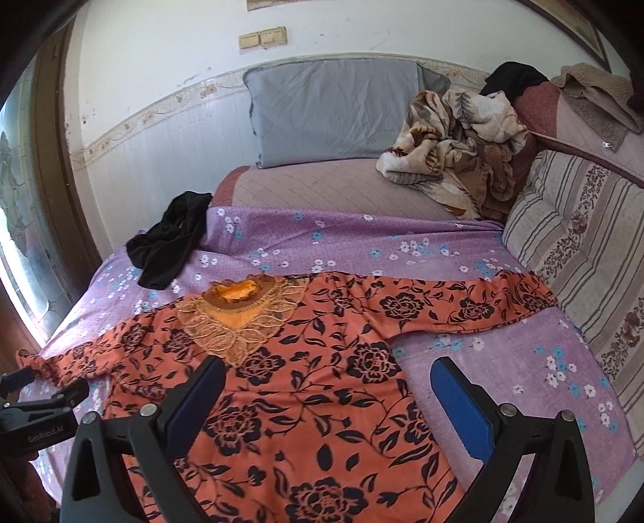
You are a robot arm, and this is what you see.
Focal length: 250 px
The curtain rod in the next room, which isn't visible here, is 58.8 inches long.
Input: Checking: how far is the point at <473, 308> from my camera right now?
Output: about 385 mm
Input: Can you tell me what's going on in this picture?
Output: Black gripper jaws reach toward an orange garment with a dark floral pattern, laid out on a purple flowered cover with pillows and other clothes around it.
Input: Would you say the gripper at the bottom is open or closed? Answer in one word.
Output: Open
Input: Are the camera and the point at <373, 186> less than 300 mm apart? (yes/no)
Output: no
Input: Which is closer to the camera if you compare the whole grey pillow at <333, 108> and the point at <242, 335>?
Output: the point at <242, 335>
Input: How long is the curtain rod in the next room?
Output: 58.8 inches
Input: closer one? the point at <389, 297> / the point at <368, 78>
Output: the point at <389, 297>
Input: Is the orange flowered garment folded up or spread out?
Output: Spread out
